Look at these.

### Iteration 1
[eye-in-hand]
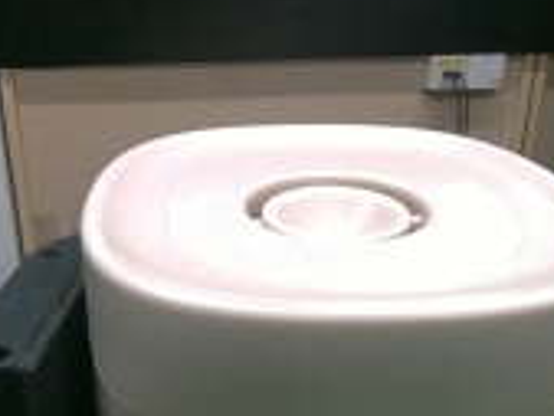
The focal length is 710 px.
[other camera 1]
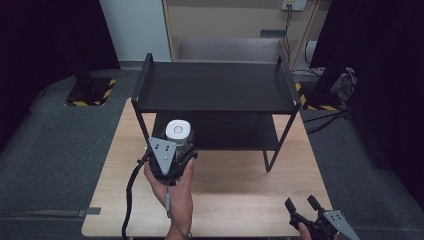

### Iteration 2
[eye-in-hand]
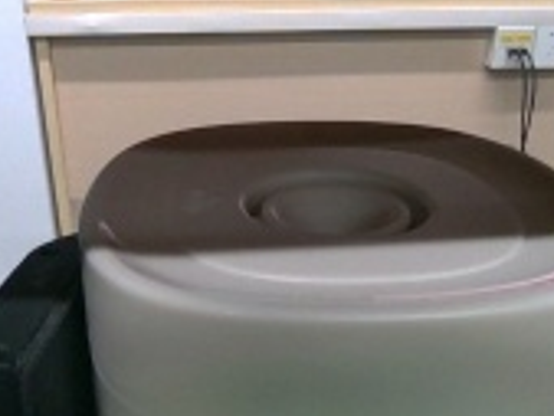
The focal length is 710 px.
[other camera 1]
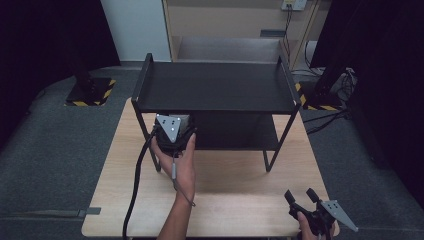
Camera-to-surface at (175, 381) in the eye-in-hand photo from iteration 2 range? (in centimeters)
6.5 cm
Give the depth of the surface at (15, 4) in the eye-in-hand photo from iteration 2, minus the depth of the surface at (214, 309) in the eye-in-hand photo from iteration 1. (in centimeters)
129.4 cm
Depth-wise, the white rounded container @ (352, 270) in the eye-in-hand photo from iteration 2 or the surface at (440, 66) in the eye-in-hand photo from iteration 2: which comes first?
The white rounded container @ (352, 270) in the eye-in-hand photo from iteration 2
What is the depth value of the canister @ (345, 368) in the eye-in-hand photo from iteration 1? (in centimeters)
6.2 cm
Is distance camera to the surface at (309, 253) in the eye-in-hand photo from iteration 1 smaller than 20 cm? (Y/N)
Y
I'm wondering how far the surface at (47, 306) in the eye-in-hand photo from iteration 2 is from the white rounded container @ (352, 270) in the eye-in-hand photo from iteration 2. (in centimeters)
3.5 cm
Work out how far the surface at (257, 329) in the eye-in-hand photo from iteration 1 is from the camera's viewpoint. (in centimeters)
6.1 cm
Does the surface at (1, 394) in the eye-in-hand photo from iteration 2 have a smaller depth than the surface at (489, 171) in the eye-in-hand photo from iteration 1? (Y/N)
Y
